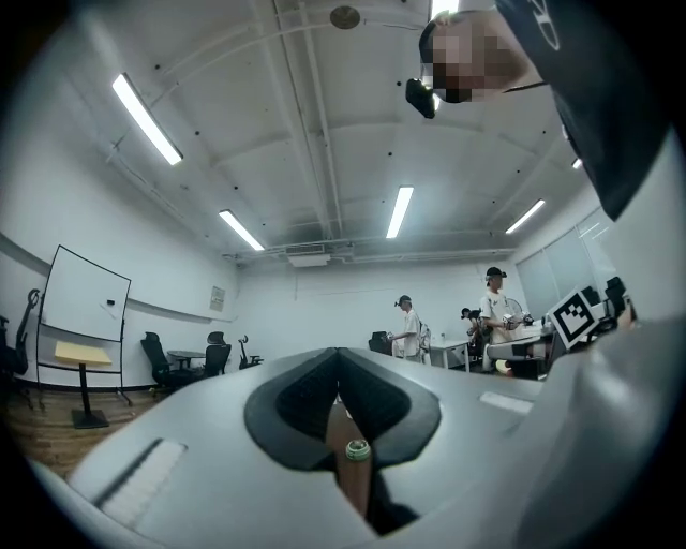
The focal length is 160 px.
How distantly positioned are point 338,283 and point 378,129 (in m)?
3.25

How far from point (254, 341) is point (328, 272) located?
8.558 ft

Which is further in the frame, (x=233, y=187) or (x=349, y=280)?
(x=349, y=280)

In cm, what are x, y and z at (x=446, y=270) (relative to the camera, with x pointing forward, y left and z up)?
(382.7, -287.9, 0.8)

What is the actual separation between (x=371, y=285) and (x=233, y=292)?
12.286 ft

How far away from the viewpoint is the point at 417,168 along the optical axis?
92.59 inches

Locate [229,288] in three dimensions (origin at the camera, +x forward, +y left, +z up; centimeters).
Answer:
(388.4, 295.0, -48.9)

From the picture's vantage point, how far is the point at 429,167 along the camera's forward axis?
2313 millimetres

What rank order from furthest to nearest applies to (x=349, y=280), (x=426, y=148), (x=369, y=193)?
(x=349, y=280) → (x=369, y=193) → (x=426, y=148)

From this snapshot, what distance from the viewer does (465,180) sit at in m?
2.46

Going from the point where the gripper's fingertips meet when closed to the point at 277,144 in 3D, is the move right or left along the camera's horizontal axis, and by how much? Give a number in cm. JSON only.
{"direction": "left", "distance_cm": 84.0}

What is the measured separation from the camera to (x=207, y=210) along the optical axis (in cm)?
250.7

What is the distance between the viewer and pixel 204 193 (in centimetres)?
215.4

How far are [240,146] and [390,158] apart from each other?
7.371 feet

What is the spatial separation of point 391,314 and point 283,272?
298.5 centimetres

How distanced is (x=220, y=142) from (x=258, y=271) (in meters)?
3.37

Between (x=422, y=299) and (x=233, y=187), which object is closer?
(x=233, y=187)

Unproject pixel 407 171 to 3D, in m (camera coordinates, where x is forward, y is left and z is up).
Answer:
(2.413, -1.207, 1.745)

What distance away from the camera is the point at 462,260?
12.740 ft

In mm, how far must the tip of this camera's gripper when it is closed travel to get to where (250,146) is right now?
2718

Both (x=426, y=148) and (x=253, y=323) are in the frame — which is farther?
(x=253, y=323)

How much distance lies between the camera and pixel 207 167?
5.852ft

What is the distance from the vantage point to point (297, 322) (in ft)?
12.29

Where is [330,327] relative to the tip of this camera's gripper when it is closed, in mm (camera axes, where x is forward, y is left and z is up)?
(3535, 192, -1274)

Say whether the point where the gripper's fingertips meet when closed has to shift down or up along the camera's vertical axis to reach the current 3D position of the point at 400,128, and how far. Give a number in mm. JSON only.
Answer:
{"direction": "up", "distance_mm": 2045}

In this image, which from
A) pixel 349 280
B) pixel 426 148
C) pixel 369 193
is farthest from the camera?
pixel 349 280

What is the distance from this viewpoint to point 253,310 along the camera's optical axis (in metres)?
3.93
